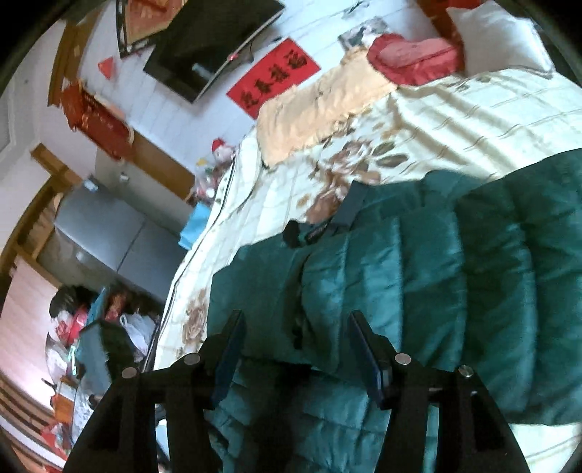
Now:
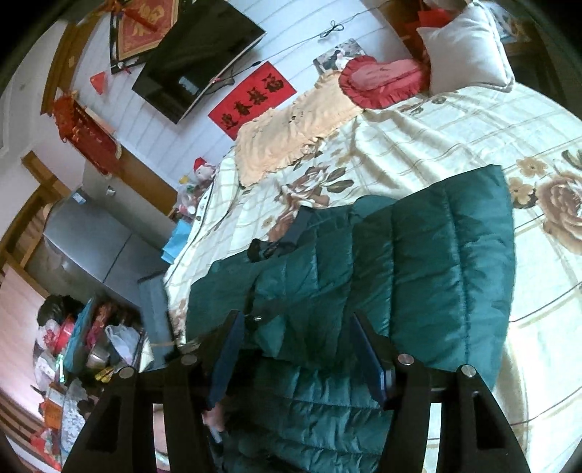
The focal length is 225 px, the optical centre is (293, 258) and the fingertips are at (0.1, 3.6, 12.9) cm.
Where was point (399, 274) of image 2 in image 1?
[540, 269]
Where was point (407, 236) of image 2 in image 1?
[539, 220]
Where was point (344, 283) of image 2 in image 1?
[450, 278]
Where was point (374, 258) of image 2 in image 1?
[497, 246]
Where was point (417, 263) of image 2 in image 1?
[559, 257]
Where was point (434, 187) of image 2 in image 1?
[548, 163]
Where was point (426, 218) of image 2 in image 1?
[554, 198]
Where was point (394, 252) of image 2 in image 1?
[528, 239]
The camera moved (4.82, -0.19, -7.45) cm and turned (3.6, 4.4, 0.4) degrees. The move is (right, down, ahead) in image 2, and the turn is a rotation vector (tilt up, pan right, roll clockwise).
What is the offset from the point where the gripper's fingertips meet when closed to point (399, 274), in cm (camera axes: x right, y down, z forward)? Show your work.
Match in image 1: (540, 269)
Lens distortion: too large to triangulate
Estimated depth ~ 14.4 cm
Right of the camera ~ 7.4 cm
Down from the camera ~ 1.1 cm
Offset = (right, down, depth) - fingertips = (7.4, 1.1, 14.4) - (0.1, 3.6, 12.9) = (7.3, -2.5, 1.5) cm
Between the fingers? no
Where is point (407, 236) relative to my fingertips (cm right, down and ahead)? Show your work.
Match in image 1: (539, 220)
Lens distortion: too large to triangulate
Estimated depth ~ 15.2 cm
Right of the camera ~ 8.6 cm
Down from the camera ~ -1.6 cm
Offset = (right, down, depth) - fingertips = (8.6, -1.6, 15.2) - (0.1, 3.6, 12.9) = (8.5, -5.2, 2.3) cm
Between the fingers? no
